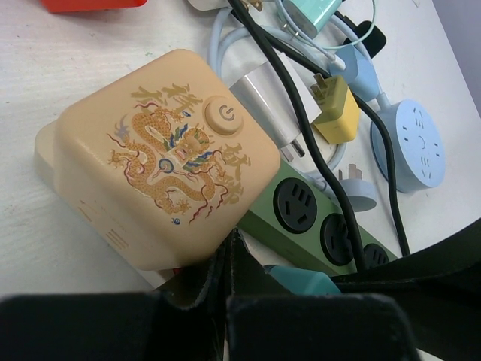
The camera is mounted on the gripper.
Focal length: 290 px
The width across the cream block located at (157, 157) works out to 3 inches.
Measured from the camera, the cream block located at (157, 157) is 3 inches away.
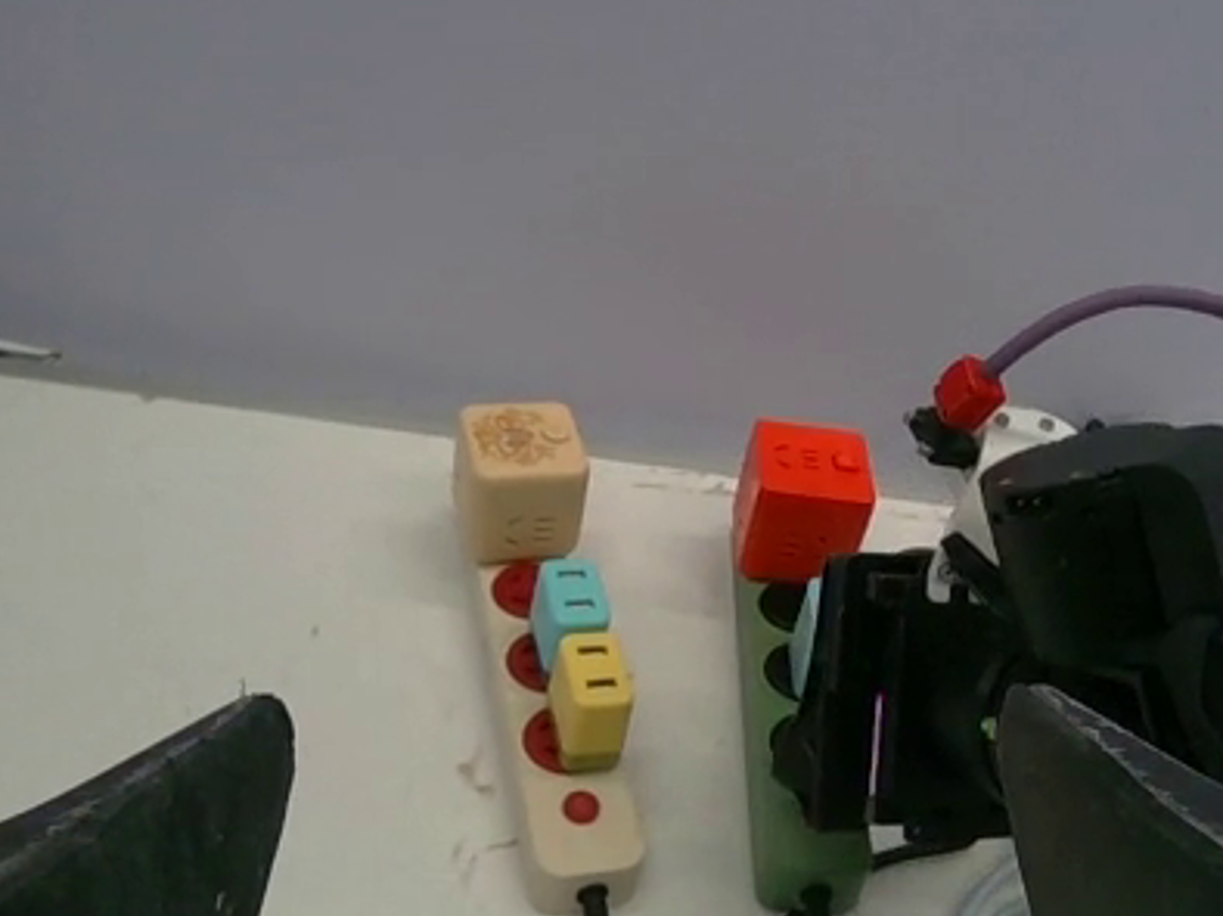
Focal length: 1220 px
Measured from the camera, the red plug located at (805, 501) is 23 inches away.
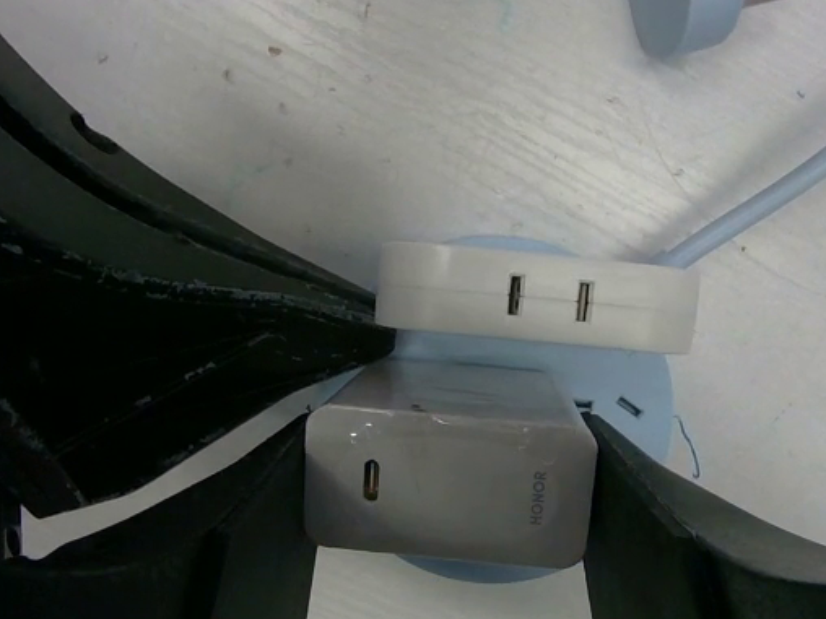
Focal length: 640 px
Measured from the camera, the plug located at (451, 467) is 5 inches away.
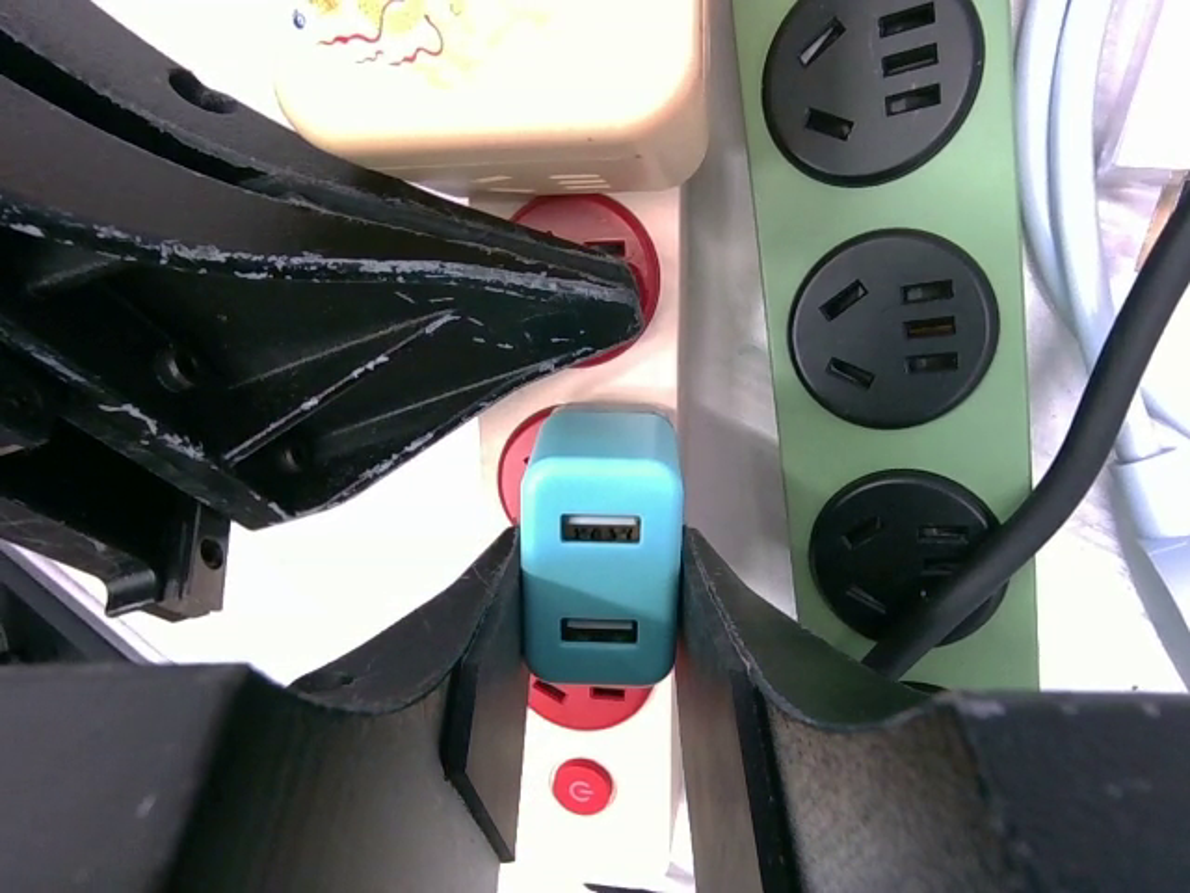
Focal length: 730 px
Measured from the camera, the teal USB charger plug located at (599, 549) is 5 inches away.
